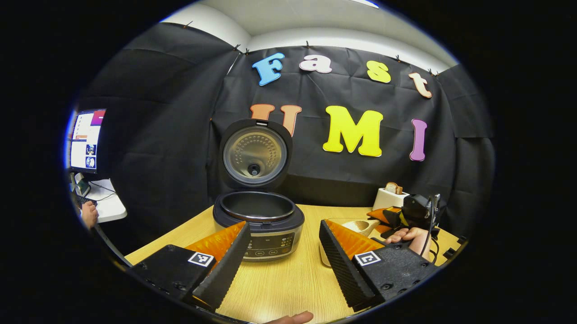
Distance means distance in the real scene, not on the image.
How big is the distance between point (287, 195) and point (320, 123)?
0.488 meters

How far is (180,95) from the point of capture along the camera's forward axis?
0.589 meters

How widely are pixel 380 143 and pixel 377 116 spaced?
170mm

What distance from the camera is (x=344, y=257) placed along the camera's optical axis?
7.1 centimetres

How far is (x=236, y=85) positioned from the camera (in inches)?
32.26

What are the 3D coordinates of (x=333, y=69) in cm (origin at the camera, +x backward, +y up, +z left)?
(-69.1, 67.5, -28.7)

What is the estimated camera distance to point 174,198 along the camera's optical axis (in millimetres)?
652

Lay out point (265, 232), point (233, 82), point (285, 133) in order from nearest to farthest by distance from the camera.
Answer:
point (265, 232)
point (285, 133)
point (233, 82)

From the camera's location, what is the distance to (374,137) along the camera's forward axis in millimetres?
646

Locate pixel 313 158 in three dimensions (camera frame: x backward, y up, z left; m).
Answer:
(-0.744, 0.032, -0.132)

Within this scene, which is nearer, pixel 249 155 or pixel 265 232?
pixel 265 232

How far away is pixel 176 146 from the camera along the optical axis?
0.648 m

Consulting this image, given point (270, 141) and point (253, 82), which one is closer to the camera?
point (270, 141)

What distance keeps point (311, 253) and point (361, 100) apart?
838 mm

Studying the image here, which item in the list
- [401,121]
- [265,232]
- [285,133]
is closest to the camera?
[265,232]

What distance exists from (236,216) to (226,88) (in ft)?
3.168

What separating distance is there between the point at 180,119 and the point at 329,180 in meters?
0.957

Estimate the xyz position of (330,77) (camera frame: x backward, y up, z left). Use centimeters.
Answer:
(-69.8, 59.5, -25.7)

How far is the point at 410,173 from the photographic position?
23.57 inches

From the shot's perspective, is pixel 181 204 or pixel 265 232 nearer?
pixel 265 232

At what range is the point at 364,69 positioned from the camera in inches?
24.54

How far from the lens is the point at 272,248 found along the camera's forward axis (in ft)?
0.787

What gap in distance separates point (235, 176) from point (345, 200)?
0.611 metres
